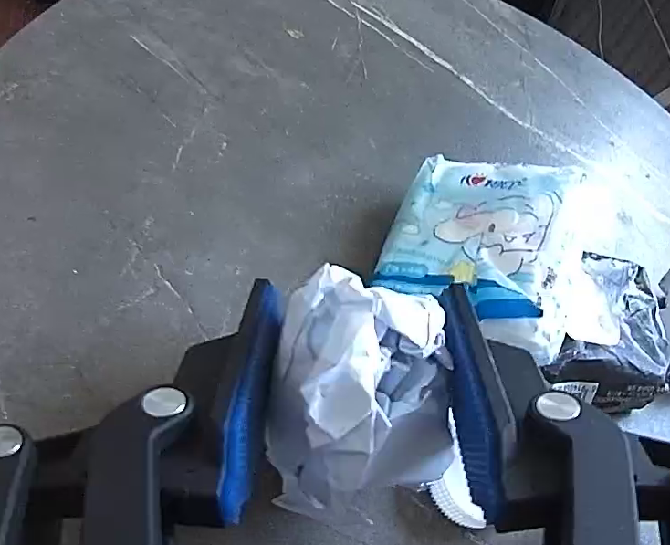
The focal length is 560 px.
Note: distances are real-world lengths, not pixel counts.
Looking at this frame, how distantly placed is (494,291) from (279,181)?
8.1cm

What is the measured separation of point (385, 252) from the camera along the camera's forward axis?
0.17m

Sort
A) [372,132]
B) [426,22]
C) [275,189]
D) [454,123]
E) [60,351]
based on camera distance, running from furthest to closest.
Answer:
[426,22] > [454,123] > [372,132] > [275,189] > [60,351]

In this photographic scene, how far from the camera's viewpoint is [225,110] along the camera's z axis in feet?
0.63

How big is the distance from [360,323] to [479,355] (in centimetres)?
2.2

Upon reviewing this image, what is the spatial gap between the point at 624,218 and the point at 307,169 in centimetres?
16.6

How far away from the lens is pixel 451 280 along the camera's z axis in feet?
0.50

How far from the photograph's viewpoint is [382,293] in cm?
10.2

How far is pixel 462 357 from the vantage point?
98 mm

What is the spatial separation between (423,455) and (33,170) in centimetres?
13.2

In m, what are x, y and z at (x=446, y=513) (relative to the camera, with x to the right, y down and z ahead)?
(0.028, 0.065, 0.137)

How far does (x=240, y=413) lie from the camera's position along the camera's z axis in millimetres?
86

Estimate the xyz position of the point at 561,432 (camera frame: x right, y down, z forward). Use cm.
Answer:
(3.2, 2.4, 7.5)

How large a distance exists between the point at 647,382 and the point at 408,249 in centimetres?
9.2

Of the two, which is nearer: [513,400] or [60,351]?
[513,400]

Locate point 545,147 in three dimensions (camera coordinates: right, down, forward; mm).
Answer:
(105, -60, 262)

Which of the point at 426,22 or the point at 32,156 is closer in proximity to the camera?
the point at 32,156

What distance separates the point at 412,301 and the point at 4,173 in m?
0.12

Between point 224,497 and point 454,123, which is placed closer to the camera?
point 224,497

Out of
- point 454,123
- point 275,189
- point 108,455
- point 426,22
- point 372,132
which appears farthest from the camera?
point 426,22

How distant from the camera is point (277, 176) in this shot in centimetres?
18.6

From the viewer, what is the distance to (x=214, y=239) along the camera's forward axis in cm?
16.3

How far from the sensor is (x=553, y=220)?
15.9 cm
